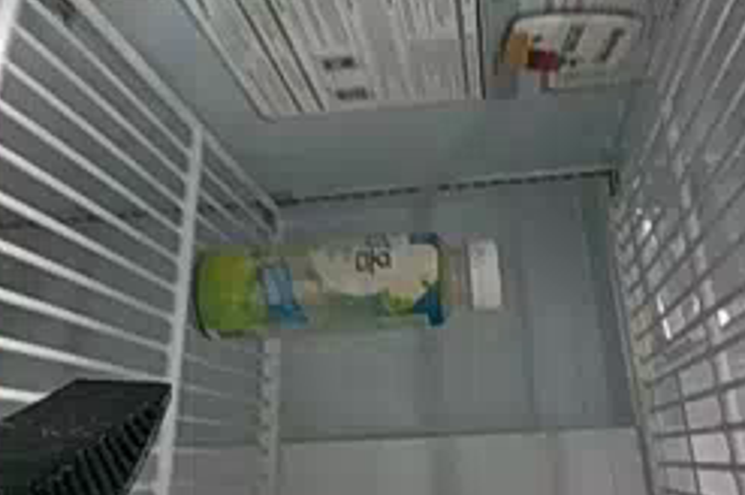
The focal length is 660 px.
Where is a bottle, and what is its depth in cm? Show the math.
Pixel: (384, 282)
Endpoints: (198, 295), (498, 273)
Apparent span = sqrt((498 - 198)^2 + (295 - 273)^2) = 301 px
True span: about 17.3 cm
Distance = focal length * true span / apparent span = 660 * 17.3 / 301 = 37.9 cm
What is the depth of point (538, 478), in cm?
46.0
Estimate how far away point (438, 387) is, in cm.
50.8
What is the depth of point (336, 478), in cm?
48.1
